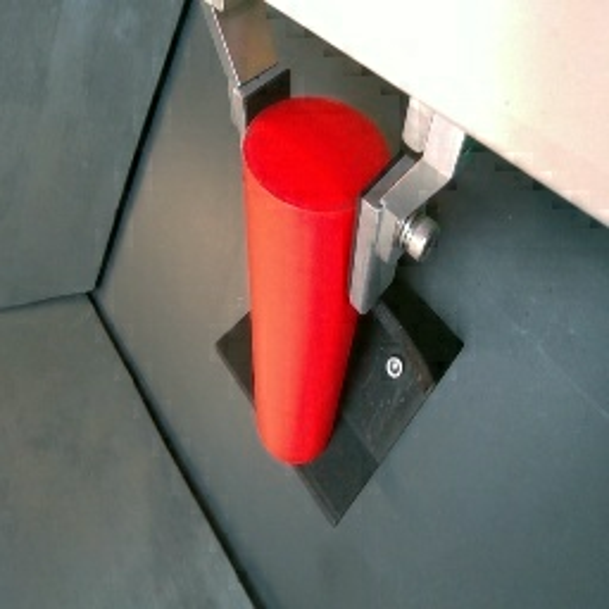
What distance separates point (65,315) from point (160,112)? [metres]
Approximately 0.198 m
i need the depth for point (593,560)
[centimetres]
Approximately 18.5 cm
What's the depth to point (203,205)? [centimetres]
Approximately 31.0 cm
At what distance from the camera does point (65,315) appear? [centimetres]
Approximately 39.4 cm
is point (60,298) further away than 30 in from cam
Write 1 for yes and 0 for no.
0
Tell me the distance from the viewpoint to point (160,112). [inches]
Approximately 12.9 in
